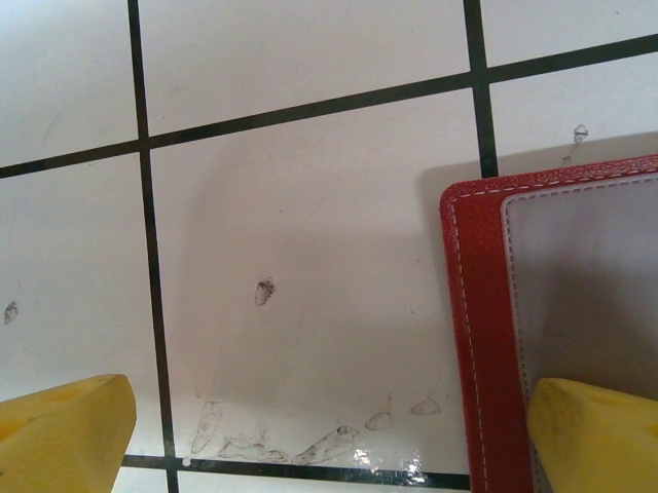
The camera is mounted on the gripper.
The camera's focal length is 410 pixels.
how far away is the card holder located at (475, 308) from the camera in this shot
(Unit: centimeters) 9.5
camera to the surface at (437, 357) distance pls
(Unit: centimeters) 10.3
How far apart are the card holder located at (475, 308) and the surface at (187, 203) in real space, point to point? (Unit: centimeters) 8.7
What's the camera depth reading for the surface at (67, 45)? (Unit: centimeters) 13.6
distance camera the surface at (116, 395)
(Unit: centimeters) 8.8
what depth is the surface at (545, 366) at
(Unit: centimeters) 9.3
